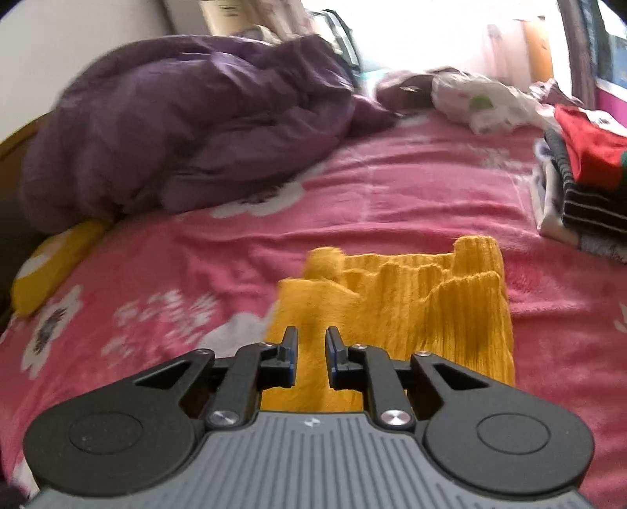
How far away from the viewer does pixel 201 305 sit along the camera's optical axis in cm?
31.4

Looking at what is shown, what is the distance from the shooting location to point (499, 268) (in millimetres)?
186

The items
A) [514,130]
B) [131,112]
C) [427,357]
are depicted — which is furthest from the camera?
[131,112]

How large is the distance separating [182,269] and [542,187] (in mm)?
487

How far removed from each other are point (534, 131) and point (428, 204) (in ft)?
1.12

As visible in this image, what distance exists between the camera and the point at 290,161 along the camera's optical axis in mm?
508

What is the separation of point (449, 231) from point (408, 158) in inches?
8.64

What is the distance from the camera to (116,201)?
0.61 metres

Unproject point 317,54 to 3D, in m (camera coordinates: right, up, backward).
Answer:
(0.017, 0.459, -0.518)

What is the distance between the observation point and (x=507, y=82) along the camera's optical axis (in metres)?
2.13

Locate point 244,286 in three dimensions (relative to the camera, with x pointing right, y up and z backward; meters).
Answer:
(-0.072, -0.024, -0.316)

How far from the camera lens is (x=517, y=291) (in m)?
0.20

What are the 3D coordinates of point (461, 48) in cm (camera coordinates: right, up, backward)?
(162.2, 230.1, -215.9)

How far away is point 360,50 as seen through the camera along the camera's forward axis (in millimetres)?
2456

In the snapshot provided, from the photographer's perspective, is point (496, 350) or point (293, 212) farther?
point (293, 212)

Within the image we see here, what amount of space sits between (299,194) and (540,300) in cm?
37.7

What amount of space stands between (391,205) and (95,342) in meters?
0.45

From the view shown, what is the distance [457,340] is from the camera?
0.16 m

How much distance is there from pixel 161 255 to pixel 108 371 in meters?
0.23

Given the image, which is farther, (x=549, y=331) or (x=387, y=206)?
(x=387, y=206)

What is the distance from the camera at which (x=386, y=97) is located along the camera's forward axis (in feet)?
2.06

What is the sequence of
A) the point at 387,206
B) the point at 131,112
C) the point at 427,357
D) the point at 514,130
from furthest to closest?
the point at 131,112 > the point at 514,130 > the point at 387,206 > the point at 427,357

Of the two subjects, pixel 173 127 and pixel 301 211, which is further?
pixel 173 127
